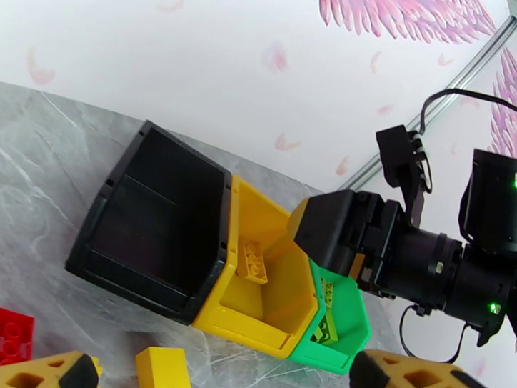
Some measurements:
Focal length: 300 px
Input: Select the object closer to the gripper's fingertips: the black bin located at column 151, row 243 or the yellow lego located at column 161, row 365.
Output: The yellow lego
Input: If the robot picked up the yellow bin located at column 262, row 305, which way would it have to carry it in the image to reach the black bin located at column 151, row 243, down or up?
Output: Up
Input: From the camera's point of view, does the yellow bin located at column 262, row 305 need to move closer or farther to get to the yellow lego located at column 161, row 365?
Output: Closer
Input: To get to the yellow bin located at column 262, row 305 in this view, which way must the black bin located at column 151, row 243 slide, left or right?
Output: Right
